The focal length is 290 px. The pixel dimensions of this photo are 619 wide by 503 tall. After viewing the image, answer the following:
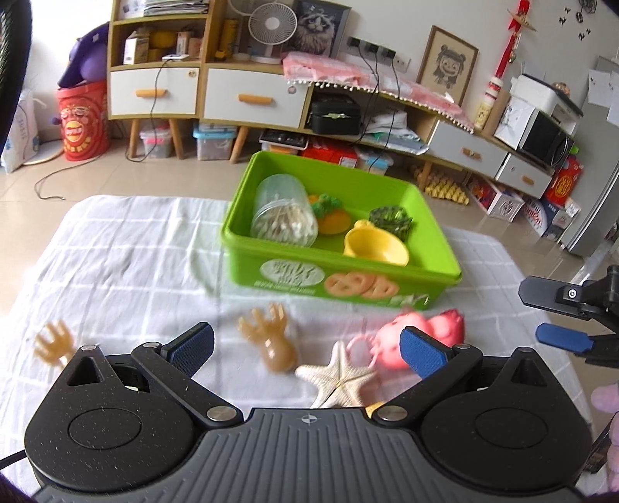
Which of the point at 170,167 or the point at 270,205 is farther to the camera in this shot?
the point at 170,167

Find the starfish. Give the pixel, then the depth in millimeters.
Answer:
(341, 381), 217 millimeters

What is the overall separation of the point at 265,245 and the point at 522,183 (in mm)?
1614

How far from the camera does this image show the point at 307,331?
0.265 m

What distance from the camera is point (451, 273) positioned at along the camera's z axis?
0.948 ft

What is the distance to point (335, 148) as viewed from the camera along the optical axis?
3.594 ft

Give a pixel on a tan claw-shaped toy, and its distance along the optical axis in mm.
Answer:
(271, 335), 229 mm

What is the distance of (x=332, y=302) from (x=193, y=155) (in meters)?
1.035

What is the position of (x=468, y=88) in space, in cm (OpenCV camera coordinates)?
(82.2, -89.2, 112.2)

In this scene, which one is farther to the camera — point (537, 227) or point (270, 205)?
point (537, 227)

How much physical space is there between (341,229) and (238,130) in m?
0.857

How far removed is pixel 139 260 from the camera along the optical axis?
278 mm

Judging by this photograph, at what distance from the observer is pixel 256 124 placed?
96.4 cm

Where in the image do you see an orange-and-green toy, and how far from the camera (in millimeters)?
[331,213], 383 millimeters

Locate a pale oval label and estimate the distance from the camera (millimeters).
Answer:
(292,273), 272 millimeters

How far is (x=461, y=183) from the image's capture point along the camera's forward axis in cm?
150.1

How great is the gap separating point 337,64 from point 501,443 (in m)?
1.198

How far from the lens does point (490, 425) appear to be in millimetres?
45

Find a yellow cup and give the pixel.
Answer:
(377, 242)

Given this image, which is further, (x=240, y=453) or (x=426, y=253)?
(x=426, y=253)

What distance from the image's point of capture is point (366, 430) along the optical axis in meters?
0.051

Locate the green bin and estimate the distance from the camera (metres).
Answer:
(437, 248), 0.327 metres

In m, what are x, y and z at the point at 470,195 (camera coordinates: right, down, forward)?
(0.925, -0.376, 1.447)
